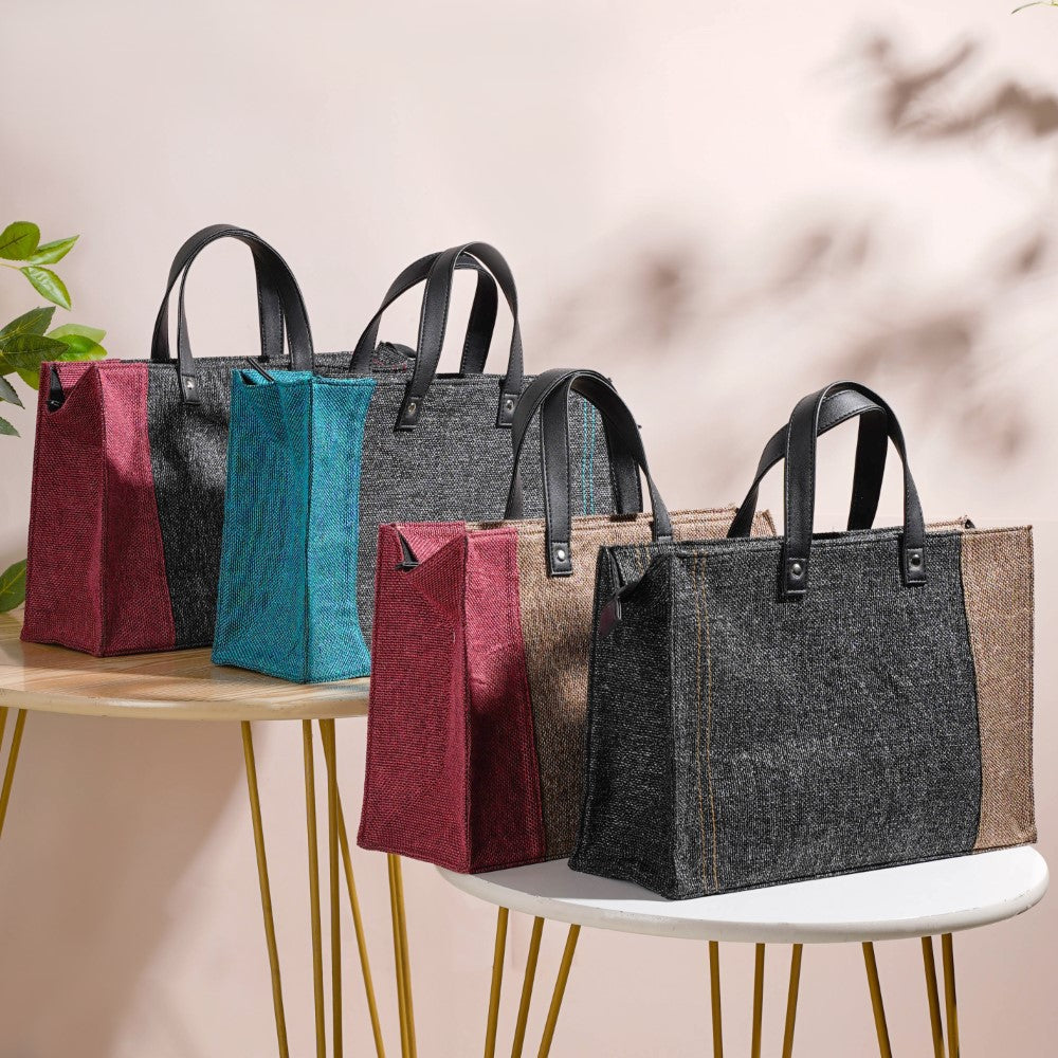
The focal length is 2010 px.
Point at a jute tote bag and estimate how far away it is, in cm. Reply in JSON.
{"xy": [807, 691], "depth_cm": 149.9}
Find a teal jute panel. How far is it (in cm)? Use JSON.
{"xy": [293, 527], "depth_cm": 176.8}
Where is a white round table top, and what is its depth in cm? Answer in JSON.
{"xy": [785, 906], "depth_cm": 143.4}
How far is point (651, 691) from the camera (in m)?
1.463
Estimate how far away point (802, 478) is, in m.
1.517
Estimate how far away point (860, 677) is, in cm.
152.4
